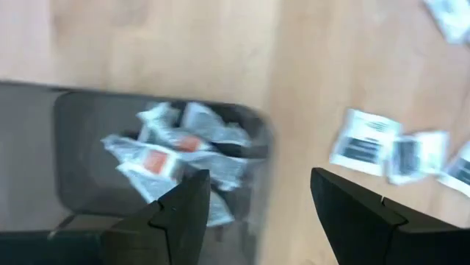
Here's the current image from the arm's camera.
To slide the small packet near [225, 166] away from the white printed packet near [457, 29], which way do I push it, left or right, from the camera's view?
=> left
After spinning the image half a turn, is the white printed packet near [457, 29] on the left-hand side?
=> yes
